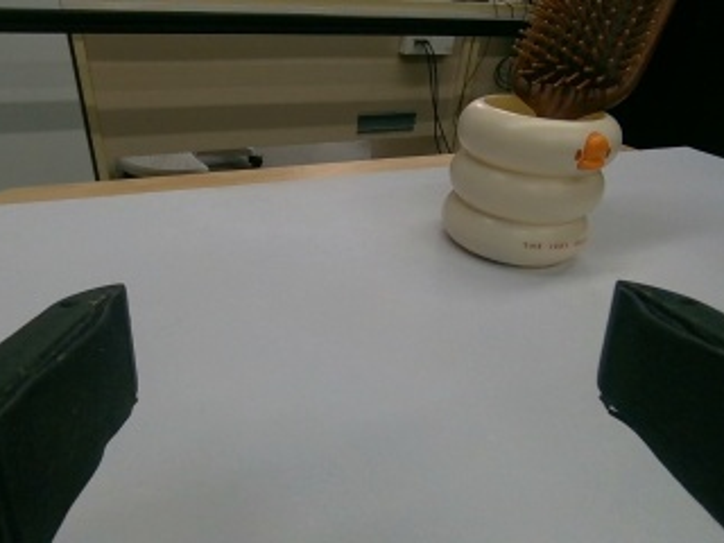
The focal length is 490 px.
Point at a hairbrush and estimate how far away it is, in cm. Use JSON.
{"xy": [584, 44], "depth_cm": 30.8}
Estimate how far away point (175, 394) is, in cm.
21.9
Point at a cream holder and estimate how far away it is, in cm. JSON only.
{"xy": [528, 161], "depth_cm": 29.6}
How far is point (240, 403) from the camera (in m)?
0.217
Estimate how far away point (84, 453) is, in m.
0.074
